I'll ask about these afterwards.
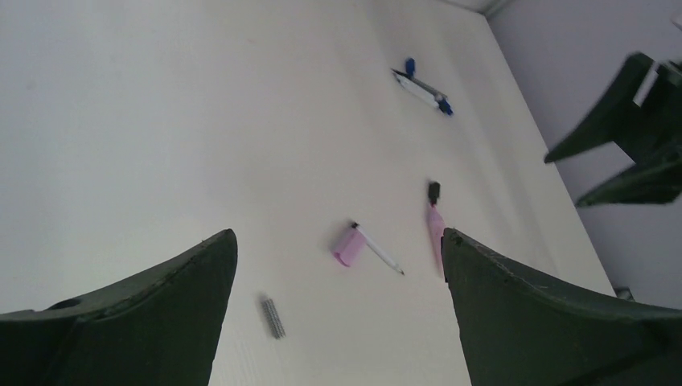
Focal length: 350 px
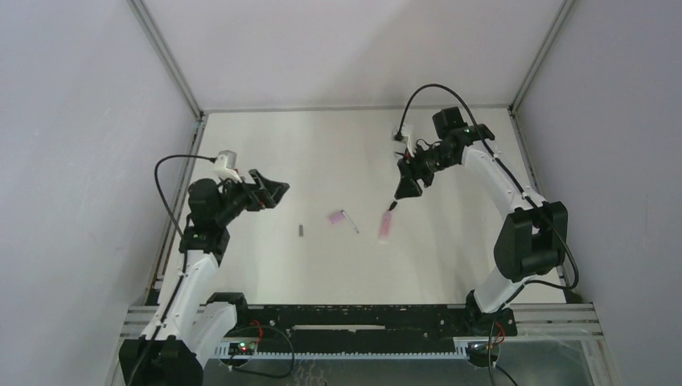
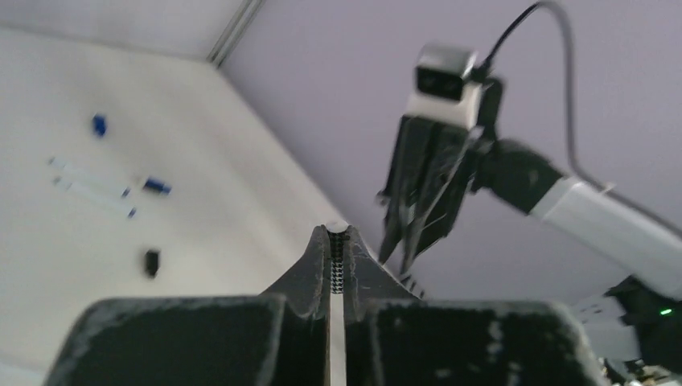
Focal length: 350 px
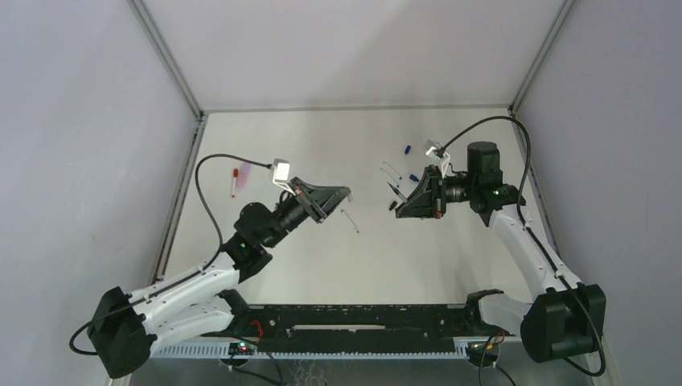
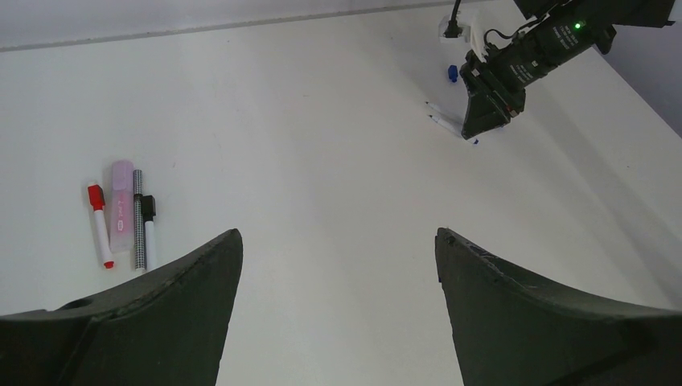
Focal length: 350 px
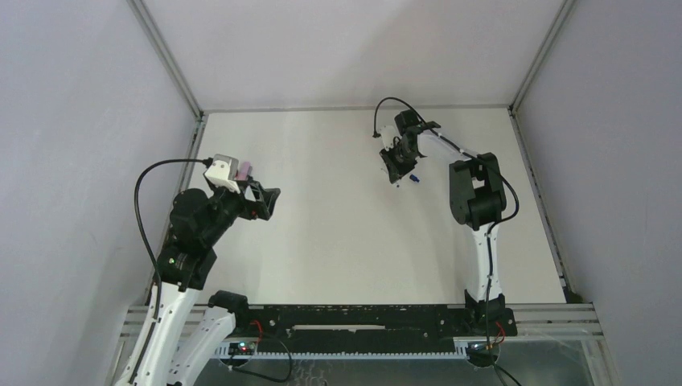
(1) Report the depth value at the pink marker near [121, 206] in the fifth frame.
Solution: 40.1 cm
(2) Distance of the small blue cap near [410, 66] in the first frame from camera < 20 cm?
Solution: no
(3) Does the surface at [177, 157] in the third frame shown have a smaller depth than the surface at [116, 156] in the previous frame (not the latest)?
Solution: no
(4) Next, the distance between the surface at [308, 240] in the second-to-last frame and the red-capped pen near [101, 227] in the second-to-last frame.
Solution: 23.8 cm
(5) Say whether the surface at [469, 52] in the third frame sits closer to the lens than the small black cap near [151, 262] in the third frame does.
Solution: yes
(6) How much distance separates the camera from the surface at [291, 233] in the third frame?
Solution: 61.9 cm
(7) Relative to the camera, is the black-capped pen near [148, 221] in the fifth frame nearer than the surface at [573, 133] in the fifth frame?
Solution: yes
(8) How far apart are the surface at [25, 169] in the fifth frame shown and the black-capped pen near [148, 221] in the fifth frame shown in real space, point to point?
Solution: 16.6 cm
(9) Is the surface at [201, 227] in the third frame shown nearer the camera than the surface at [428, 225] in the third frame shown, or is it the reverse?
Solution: the surface at [428, 225] in the third frame shown
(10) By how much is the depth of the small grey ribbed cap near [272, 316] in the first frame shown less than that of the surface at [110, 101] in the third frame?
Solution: 21.2 cm
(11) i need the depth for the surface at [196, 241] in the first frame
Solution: 30.1 cm
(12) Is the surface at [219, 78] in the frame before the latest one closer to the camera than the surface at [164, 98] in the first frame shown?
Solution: no
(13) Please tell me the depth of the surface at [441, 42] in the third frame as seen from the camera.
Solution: 68.5 cm
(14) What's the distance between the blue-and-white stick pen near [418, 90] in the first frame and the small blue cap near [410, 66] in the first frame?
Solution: 4.5 cm
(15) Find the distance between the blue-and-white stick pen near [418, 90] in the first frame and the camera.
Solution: 56.0 cm
